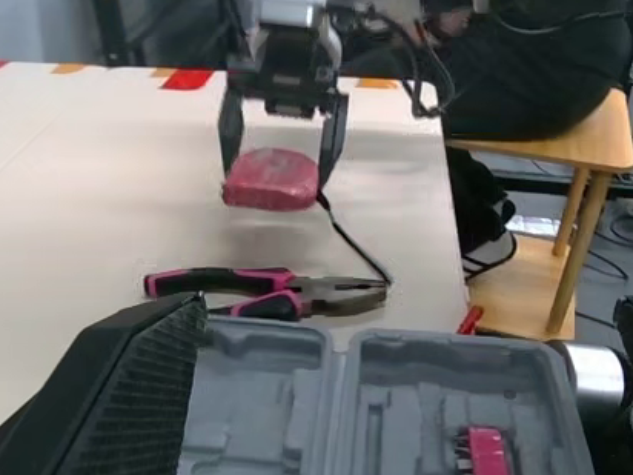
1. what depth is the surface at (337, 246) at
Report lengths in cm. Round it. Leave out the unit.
44
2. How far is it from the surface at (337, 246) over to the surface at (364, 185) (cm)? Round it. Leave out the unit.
9
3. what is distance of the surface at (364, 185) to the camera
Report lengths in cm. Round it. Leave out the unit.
51
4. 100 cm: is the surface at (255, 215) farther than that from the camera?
no
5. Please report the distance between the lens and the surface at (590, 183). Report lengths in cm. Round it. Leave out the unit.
110
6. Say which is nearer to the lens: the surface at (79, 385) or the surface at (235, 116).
surface at (79, 385)
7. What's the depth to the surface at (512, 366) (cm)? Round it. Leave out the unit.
34
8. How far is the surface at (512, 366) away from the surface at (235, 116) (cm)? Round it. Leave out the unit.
25
